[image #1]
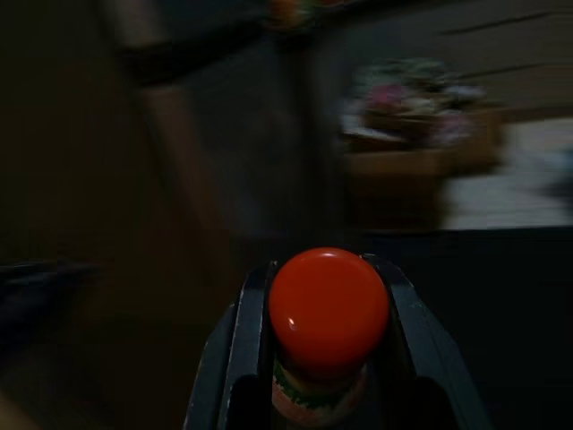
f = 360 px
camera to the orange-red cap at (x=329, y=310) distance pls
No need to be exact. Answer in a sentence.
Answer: From the viewpoint of this photo, the orange-red cap at (x=329, y=310) is 7 cm away.
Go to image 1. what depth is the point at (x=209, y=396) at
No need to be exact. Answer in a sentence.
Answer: Along the camera's viewing axis, the point at (x=209, y=396) is 6 cm out.
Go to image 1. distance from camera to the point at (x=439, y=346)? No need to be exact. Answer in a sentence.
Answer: The z-distance from the camera to the point at (x=439, y=346) is 7 cm.
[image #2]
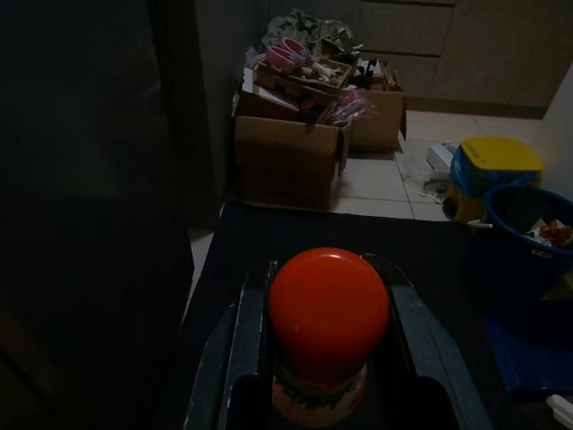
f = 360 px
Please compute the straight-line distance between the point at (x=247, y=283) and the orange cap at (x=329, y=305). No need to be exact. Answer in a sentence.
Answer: The vector from the point at (x=247, y=283) to the orange cap at (x=329, y=305) has a length of 2 cm.
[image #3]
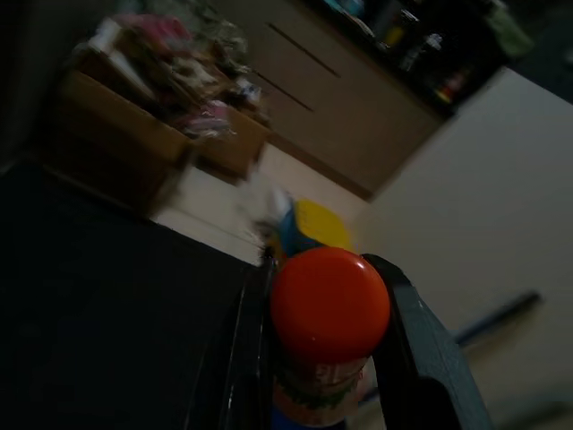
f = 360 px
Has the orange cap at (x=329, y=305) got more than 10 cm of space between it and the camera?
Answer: nope
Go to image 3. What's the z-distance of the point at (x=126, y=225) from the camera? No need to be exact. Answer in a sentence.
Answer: The range from the camera to the point at (x=126, y=225) is 106 cm.
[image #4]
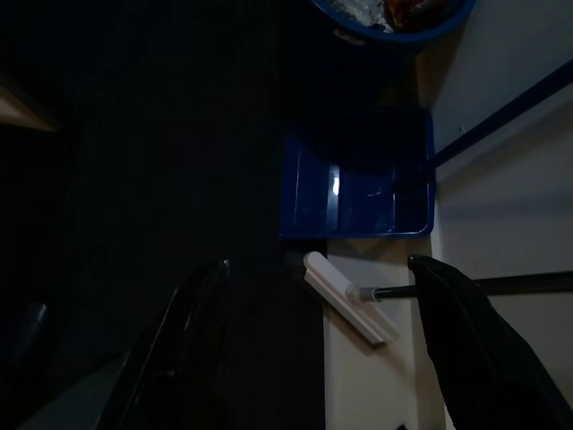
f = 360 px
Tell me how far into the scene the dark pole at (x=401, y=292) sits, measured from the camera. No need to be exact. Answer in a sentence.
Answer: The dark pole at (x=401, y=292) is at a depth of 53 cm.
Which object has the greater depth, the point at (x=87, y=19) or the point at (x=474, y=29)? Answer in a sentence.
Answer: From the camera's viewpoint, the farther of the point at (x=87, y=19) and the point at (x=474, y=29) is the point at (x=87, y=19).
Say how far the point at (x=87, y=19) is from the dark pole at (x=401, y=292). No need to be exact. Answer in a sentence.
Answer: The vector from the point at (x=87, y=19) to the dark pole at (x=401, y=292) has a length of 91 cm.
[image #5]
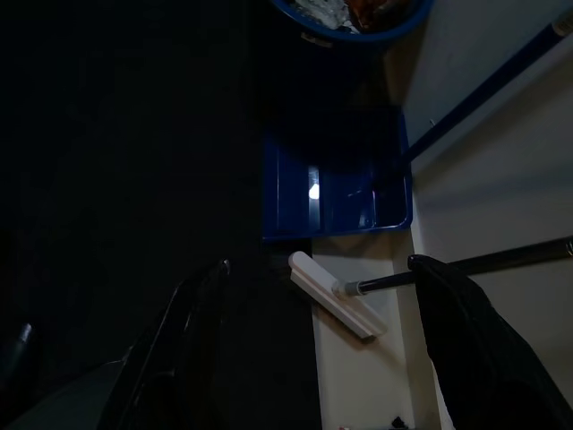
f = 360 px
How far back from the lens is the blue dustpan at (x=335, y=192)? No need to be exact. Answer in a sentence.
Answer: The blue dustpan at (x=335, y=192) has a depth from the camera of 85 cm.
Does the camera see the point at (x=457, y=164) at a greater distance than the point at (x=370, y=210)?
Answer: nope
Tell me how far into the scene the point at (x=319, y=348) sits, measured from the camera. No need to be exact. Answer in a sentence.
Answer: The point at (x=319, y=348) sits 76 cm from the camera.
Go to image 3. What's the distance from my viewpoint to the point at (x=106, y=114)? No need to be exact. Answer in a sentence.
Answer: From the lens, the point at (x=106, y=114) is about 93 cm away.
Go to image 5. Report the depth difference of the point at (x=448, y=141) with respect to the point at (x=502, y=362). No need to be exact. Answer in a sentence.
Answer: Measured from the camera, the point at (x=448, y=141) sits behind the point at (x=502, y=362) by 53 cm.
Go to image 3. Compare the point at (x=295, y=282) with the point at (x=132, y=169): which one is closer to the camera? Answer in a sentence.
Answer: Comparing how far the point at (x=295, y=282) and the point at (x=132, y=169) are from the camera, the nearer is the point at (x=295, y=282).
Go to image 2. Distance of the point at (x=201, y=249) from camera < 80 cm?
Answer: nope
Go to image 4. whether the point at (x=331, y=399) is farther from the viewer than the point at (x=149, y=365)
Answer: yep
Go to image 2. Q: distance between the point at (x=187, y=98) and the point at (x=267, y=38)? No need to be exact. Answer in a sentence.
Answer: Measured in 3D, the distance from the point at (x=187, y=98) to the point at (x=267, y=38) is 76 cm.
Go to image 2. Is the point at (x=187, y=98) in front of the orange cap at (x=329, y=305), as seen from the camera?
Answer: nope
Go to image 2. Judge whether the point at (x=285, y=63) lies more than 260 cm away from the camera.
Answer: nope
